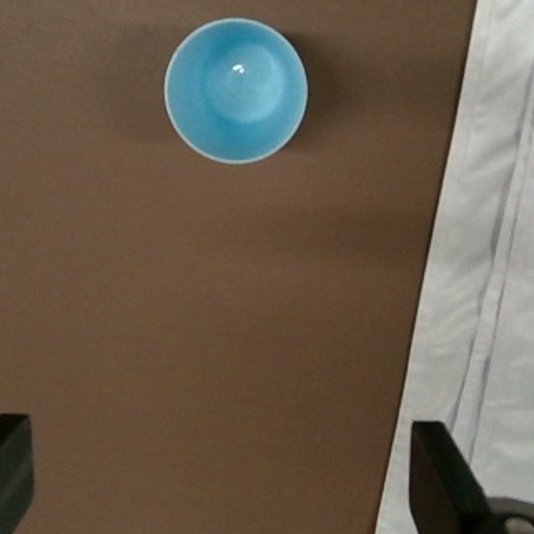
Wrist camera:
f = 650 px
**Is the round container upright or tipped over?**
Upright

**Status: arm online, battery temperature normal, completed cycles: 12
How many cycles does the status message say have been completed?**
The status message says 12 cycles have been completed.

**How far are the fingers' ends from the blue cup at x=235, y=90, in inches? No need to be exact.**
approx 11 inches

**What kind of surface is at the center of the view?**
A flat, plain brown surface

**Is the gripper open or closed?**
The gripper is open.

